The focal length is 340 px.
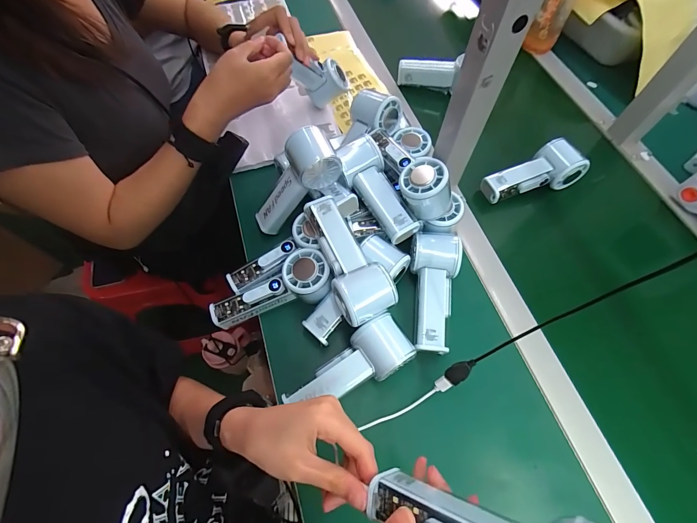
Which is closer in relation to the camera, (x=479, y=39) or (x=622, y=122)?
(x=479, y=39)

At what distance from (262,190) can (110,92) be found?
0.239 metres

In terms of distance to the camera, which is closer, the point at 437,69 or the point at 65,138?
the point at 65,138

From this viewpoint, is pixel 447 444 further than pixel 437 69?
No

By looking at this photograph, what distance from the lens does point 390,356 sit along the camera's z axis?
0.369 metres

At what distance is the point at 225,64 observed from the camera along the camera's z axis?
406 millimetres

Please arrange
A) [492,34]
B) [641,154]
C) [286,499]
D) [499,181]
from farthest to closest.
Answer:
[641,154], [499,181], [286,499], [492,34]

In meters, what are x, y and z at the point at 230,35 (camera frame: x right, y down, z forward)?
(-0.193, -0.371, 0.561)

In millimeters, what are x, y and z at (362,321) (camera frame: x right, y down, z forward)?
(15, 66, 378)

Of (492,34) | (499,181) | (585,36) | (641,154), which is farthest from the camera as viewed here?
(585,36)

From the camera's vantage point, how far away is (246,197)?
595mm

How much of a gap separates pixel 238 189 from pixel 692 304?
2.801ft

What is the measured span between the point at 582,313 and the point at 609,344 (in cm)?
8.1

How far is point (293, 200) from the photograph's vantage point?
0.454 m

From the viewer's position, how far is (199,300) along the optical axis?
82.6 cm

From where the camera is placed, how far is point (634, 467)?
68.4cm

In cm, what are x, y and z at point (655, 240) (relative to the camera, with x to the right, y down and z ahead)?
(55.9, -3.8, 62.5)

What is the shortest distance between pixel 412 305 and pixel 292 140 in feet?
0.834

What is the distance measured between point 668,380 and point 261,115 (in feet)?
3.088

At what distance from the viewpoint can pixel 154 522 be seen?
10.00 inches

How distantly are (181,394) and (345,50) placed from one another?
68.9 centimetres

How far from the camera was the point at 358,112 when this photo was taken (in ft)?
1.666

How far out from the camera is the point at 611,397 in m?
0.745
